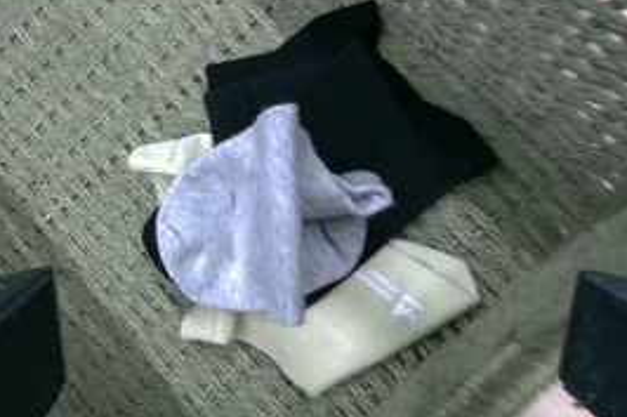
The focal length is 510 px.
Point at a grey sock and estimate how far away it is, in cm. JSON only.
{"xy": [260, 224], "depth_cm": 18.8}
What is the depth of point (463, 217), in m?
0.240
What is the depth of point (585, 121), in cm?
19.9
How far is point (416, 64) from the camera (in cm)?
25.2
